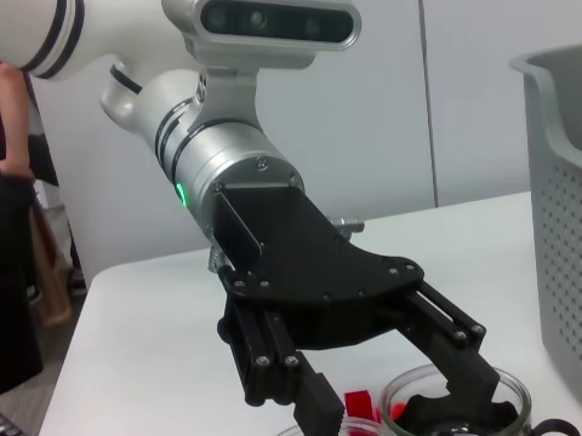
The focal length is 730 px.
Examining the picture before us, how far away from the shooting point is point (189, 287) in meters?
0.671

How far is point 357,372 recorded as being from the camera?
0.492 m

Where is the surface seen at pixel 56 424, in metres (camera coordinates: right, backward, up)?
(-0.154, -0.493, -0.136)

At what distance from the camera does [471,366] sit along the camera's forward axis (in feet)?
0.890

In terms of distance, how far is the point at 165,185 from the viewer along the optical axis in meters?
0.770

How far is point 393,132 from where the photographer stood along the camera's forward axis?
77.1 centimetres

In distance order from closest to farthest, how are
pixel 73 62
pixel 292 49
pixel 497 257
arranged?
pixel 292 49
pixel 73 62
pixel 497 257

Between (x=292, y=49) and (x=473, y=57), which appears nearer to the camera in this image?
(x=292, y=49)

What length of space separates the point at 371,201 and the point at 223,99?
425mm

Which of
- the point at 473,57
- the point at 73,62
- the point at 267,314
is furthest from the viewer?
the point at 473,57

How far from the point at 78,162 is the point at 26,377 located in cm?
23.5

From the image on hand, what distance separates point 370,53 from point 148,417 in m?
0.428

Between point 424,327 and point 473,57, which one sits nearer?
point 424,327

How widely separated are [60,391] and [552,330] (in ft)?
1.109

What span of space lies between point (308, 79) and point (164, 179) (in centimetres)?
18.2

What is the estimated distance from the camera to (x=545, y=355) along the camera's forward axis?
476mm

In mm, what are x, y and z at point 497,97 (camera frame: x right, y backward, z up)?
(218, -768, 127)

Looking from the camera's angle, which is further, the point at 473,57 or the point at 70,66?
the point at 473,57

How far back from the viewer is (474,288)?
581 millimetres

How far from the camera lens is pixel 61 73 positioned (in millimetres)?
451

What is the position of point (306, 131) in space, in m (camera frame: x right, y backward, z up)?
(0.016, -0.762, 0.090)

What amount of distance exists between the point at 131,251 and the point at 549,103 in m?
0.522

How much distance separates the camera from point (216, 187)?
0.364 m
